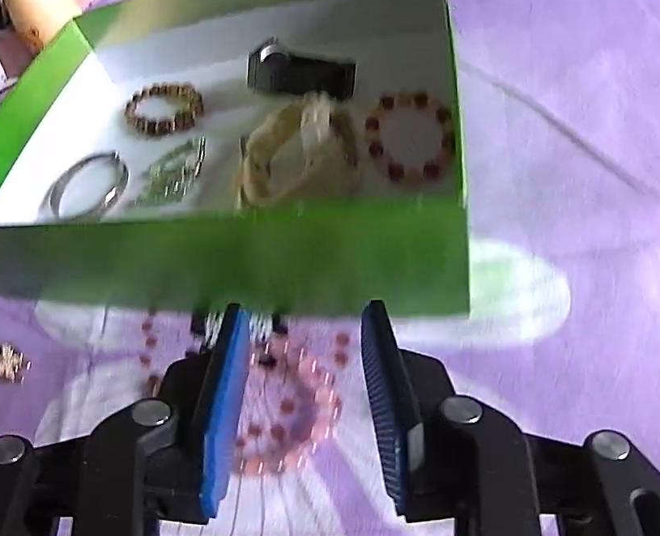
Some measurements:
> So how far away from us is point column 436, row 376 in this picture? Report lengths in centimeters. No need to be exact. Return JSON.
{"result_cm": 10}
> Determine whether point column 582, row 253 or point column 240, row 223 is closer to the camera. Return JSON.
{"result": "point column 240, row 223"}
> Hey, which is nearer the camera, point column 18, row 432 or point column 459, row 365? Return JSON.
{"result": "point column 459, row 365"}
> What is the distance between the camera and point column 242, row 508? Report lengths in centimeters. No need to be exact. Return JSON.
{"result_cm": 17}
> Would you say point column 516, row 412 lies more than 20 centimeters from where the camera is? Return JSON.
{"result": false}
> Distance, point column 582, row 253 to point column 516, row 412? Report lengths in centimeters. No need to be exact. Return JSON.
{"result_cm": 7}
